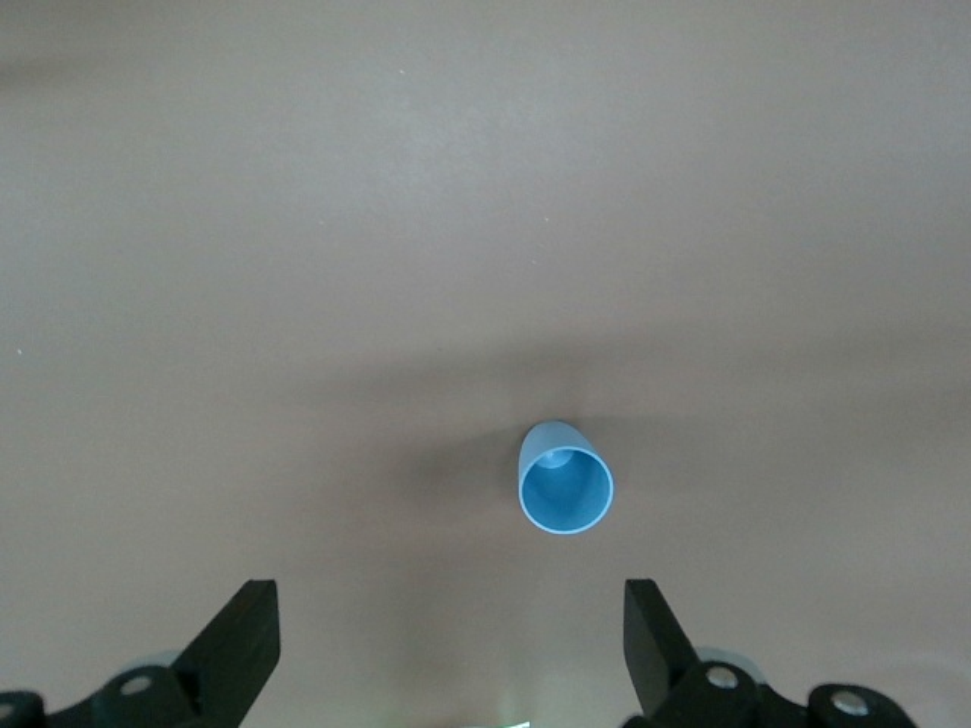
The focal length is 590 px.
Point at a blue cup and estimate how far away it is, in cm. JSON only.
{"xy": [565, 478], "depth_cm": 56.9}
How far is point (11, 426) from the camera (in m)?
0.565
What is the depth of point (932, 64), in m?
0.511
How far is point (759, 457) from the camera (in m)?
0.594
